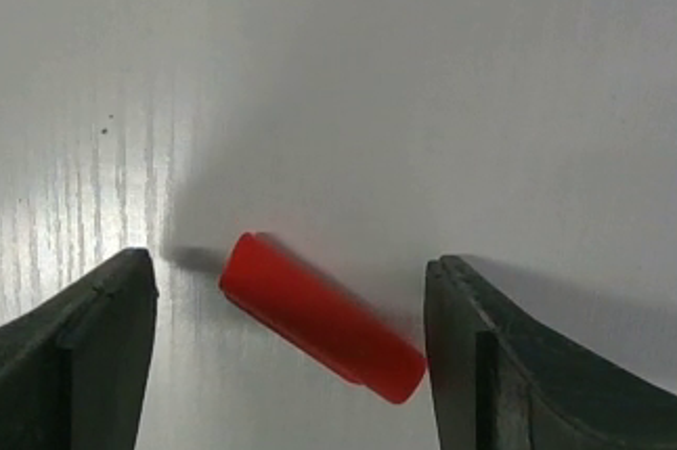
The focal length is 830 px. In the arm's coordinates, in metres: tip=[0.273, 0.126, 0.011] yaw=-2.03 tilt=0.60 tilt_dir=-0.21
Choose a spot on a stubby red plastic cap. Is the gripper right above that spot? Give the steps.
Stubby red plastic cap: at (321, 317)
Spot straight below the gripper: (304, 260)
Offset right in the image ≈ 0.004 m
Offset up in the image ≈ -0.009 m
Image right, in the arm's axes = (cos(yaw), sin(yaw)) = (cos(-2.03), sin(-2.03)) = (-0.443, -0.896)
Image up, in the arm's axes = (-sin(yaw), cos(yaw)) = (0.896, -0.443)
Move = offset right · image right + offset up · image up = 0.004 · (-0.443, -0.896) + (-0.009) · (0.896, -0.443) = (-0.010, 0.000) m
Target = tip + move = (0.273, 0.126) + (-0.010, 0.000) = (0.263, 0.126) m
Length of the move = √((-0.010)² + 0.000²) = 0.010 m
Lined up (within 0.02 m)? 0.010 < 0.02, so yes
